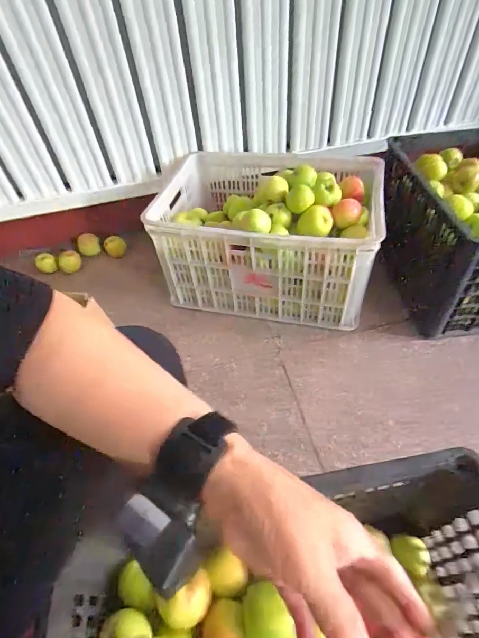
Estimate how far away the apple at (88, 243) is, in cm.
114.2
